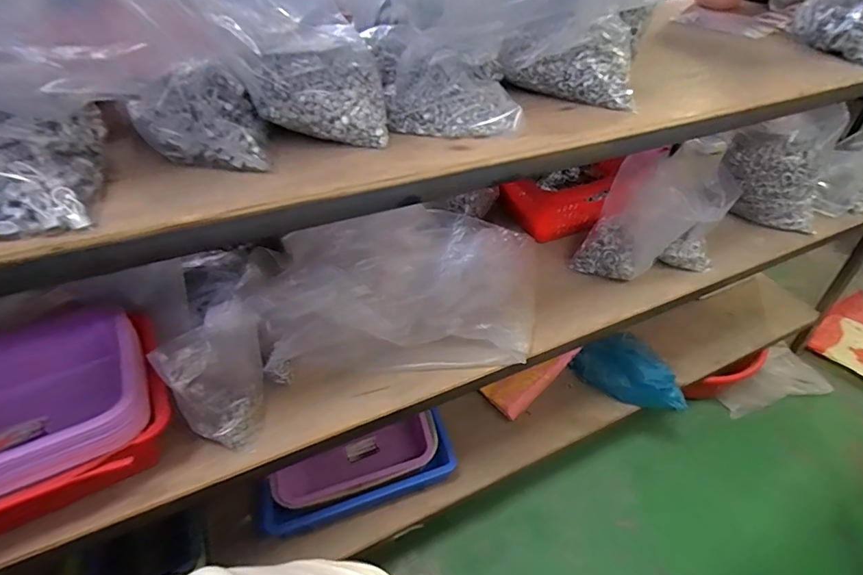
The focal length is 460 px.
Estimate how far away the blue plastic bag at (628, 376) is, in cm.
113.9
